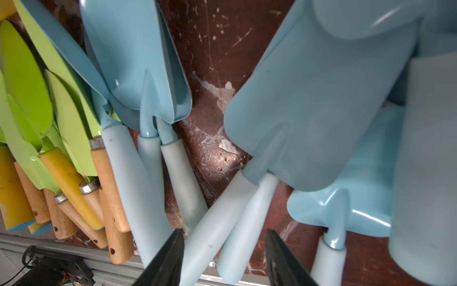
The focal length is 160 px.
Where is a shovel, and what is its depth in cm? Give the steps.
Position in the image: (295, 119)
Opposite edges: (226, 110), (336, 177)
Apparent span = √((336 - 226)² + (177 - 110)²) = 129 px
True span ≈ 7.7 cm
Depth = focal length × true span / apparent span = 160 × 7.7 / 129 = 9.6 cm
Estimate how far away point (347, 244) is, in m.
0.132
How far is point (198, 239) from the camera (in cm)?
11.4
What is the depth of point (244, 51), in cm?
10.1
